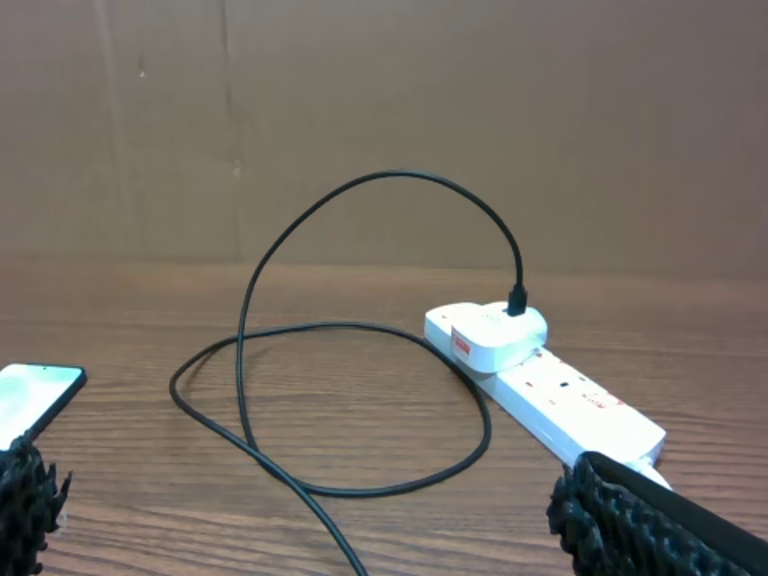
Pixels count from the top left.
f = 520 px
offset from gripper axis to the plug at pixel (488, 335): Right by 12 centimeters and down by 12 centimeters
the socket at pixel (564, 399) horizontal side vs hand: Right
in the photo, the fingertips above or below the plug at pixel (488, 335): Below
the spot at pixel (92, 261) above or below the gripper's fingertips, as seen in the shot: Above
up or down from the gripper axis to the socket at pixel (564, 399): Down
